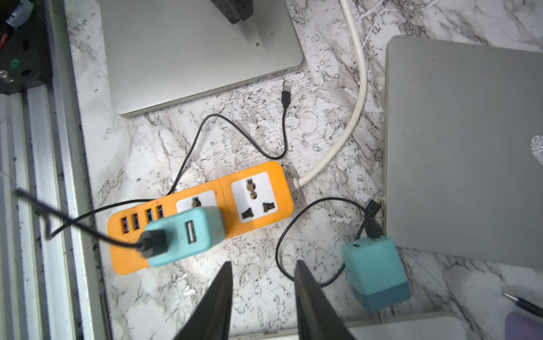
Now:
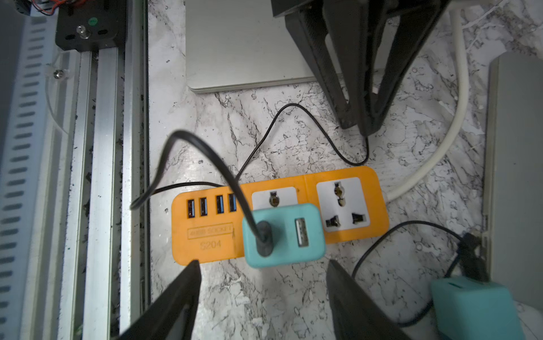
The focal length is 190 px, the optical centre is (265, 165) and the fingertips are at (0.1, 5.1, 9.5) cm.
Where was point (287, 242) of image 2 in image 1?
[178, 242]
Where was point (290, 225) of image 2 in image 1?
[180, 228]
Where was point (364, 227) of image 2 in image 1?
[273, 213]
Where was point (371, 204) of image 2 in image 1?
[278, 193]
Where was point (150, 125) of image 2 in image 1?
[87, 155]
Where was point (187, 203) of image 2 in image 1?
[121, 221]
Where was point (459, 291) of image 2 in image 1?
[356, 250]
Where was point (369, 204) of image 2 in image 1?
[276, 193]
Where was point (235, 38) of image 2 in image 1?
[154, 60]
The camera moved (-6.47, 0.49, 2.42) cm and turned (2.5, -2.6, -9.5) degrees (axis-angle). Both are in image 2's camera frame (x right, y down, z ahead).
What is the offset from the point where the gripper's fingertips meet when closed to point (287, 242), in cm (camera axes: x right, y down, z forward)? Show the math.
Match in image 1: (178, 242)
Lens distortion: small
Without the rotation = (178, 242) rotated by (-2.5, 2.6, 9.5) degrees = (175, 235)
Disparity in x = 175 − 287 = -112 px
Pixels from centre = 175 − 265 = -90 px
Depth = (focal length × move right − pixels from centre × move ahead) ÷ disparity = (190 × (-6.47) − (-90) × 2.42) ÷ (-112) = (-1229.3 − (-217.8)) ÷ (-112) = -1011.5 ÷ (-112) = 9.0 cm
Right of the camera ≈ 1.1 cm
Down from the camera ≈ 3.4 cm
Offset = (right, down, depth) − fingertips = (1.1, 3.4, 9.0) − (0.1, 5.1, 9.5) = (1.0, -1.7, -0.5) cm
Between the fingers? maybe
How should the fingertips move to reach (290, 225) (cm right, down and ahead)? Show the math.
Match in image 1: (180, 228)
Lens distortion: small
Without the rotation = (180, 228) rotated by (-2.5, 2.6, 9.5) degrees = (179, 222)
Disparity in x = 179 − 290 = -111 px
Pixels from centre = 179 − 265 = -86 px
Depth = (focal length × move right − pixels from centre × move ahead) ÷ disparity = (190 × (-6.47) − (-86) × 2.42) ÷ (-111) = (-1229.3 − (-208.12)) ÷ (-111) = -1021.18 ÷ (-111) = 9.2 cm
Right of the camera ≈ 1.2 cm
Down from the camera ≈ 2.7 cm
Offset = (right, down, depth) − fingertips = (1.2, 2.7, 9.2) − (0.1, 5.1, 9.5) = (1.1, -2.4, -0.3) cm
Between the fingers? no
